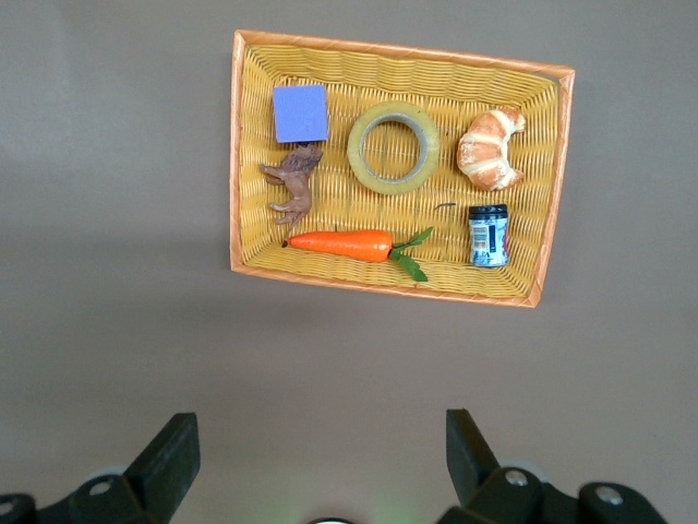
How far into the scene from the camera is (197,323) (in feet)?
1.996

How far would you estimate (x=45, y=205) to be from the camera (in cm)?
58.3

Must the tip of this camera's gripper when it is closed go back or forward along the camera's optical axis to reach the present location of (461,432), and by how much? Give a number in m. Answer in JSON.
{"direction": "back", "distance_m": 0.034}

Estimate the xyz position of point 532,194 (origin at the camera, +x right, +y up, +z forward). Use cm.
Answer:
(22.8, 8.7, 52.9)

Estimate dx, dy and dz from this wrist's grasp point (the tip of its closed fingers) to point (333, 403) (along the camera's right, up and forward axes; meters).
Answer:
(-0.017, -0.147, 0.460)

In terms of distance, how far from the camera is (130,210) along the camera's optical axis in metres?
0.581

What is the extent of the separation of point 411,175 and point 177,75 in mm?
331

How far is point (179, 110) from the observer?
554 mm

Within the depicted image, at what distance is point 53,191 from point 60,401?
1.041 ft

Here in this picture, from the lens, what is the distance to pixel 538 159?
51.9 centimetres

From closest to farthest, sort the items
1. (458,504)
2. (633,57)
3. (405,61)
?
(405,61)
(633,57)
(458,504)

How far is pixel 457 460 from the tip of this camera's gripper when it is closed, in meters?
0.054

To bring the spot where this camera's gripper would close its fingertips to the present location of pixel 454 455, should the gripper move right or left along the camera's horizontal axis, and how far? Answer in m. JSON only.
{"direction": "right", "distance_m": 0.044}

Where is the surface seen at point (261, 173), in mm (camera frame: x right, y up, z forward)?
(-117, 117, 543)

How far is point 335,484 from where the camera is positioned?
647 millimetres

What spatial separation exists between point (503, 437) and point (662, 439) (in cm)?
23.2

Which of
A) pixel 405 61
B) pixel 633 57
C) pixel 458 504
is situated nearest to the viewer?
pixel 405 61

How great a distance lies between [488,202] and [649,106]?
23.2 cm

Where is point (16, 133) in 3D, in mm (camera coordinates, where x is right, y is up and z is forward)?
(-453, 176, 565)

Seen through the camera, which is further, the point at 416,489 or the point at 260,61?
the point at 416,489

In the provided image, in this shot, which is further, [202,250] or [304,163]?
[202,250]

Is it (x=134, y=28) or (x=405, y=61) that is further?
(x=134, y=28)

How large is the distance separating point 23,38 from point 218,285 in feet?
1.321

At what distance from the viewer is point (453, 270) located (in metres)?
0.564

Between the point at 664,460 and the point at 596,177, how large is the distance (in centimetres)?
43.6

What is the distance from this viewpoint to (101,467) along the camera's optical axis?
0.656 meters

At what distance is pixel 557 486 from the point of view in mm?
636
